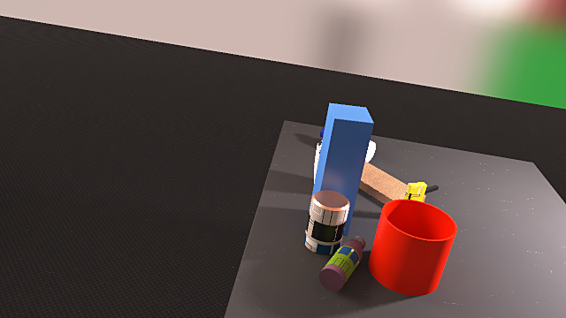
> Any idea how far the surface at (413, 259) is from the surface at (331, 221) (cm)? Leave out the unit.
16
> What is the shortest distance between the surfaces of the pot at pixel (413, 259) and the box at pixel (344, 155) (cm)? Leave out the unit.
7
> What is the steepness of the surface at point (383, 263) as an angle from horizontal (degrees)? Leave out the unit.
90
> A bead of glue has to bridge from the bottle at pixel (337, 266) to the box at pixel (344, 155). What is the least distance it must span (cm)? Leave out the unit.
5
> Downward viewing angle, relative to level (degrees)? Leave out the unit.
26
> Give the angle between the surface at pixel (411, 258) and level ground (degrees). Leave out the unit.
90
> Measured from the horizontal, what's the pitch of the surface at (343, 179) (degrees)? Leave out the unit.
90
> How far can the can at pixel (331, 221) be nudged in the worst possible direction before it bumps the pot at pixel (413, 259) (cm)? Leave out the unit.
6
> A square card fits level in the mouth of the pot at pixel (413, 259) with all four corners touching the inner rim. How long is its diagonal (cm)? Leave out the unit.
13
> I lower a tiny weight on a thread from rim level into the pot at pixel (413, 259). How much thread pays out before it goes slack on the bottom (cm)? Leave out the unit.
11
